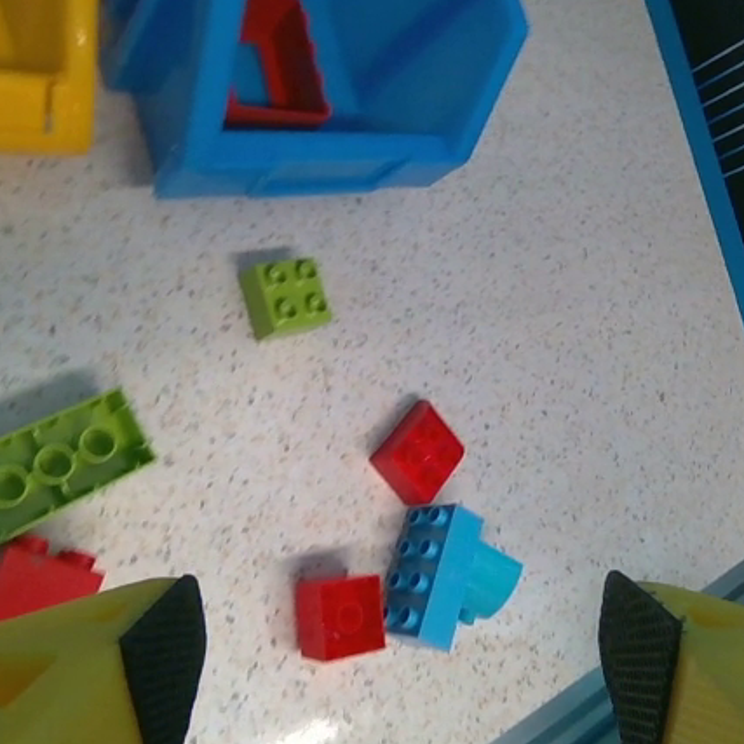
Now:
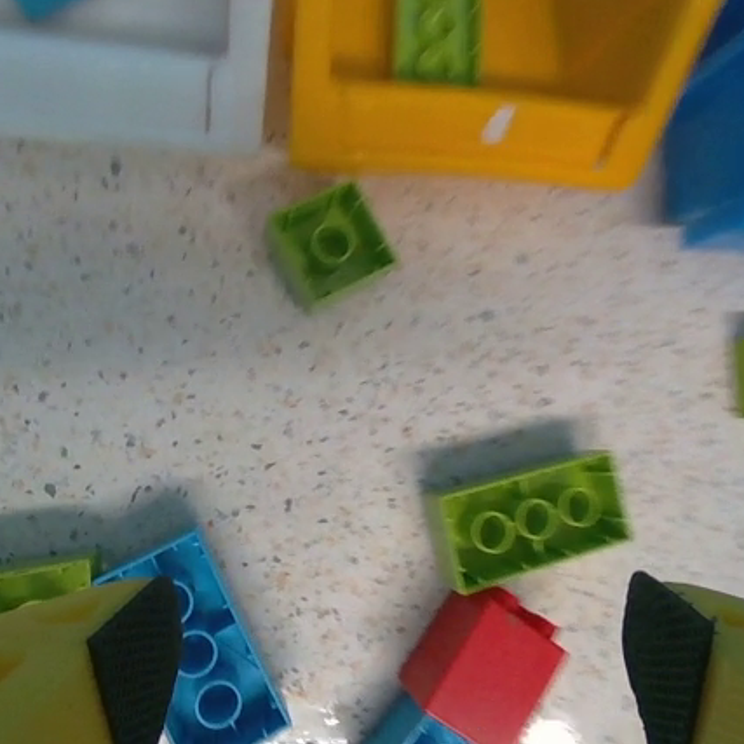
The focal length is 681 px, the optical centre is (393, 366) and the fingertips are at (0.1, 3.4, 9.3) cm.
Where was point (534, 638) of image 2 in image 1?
[69, 573]
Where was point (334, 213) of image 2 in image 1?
out of view
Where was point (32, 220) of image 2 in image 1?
out of view
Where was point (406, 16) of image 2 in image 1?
out of view
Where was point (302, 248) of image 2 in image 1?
out of view
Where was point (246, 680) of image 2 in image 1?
out of view
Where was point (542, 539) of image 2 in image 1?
[64, 481]
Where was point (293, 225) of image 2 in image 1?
out of view
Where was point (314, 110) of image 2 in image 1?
out of view
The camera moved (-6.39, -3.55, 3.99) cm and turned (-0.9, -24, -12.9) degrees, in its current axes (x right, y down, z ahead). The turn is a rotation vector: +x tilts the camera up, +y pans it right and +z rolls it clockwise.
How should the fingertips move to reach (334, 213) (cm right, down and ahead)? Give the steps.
Same point in image 1: out of view, so can't triangulate
Depth by eye ≈ 22.1 cm
Right of the camera = (x − centre x) × depth / focal length = (334 − 393) × 22.1 / 681 = -1.9 cm
Down from the camera = (y − centre y) × depth / focal length = (213 − 366) × 22.1 / 681 = -5.0 cm
From the fingertips = (right, down, depth) − fingertips = (-1.9, -5.0, 22.1) − (0.1, 3.4, 9.3) = (-2.0, -8.4, 12.8) cm
Would the fingertips close on that exact spot? no
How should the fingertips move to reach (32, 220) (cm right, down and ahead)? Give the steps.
Same point in image 1: out of view, so can't triangulate
Depth by eye ≈ 21.4 cm
Right of the camera ≈ -11.5 cm
Down from the camera ≈ -4.6 cm
From the fingertips = (right, down, depth) − fingertips = (-11.5, -4.6, 21.4) − (0.1, 3.4, 9.3) = (-11.6, -8.0, 12.1) cm
Would the fingertips close on that exact spot? no
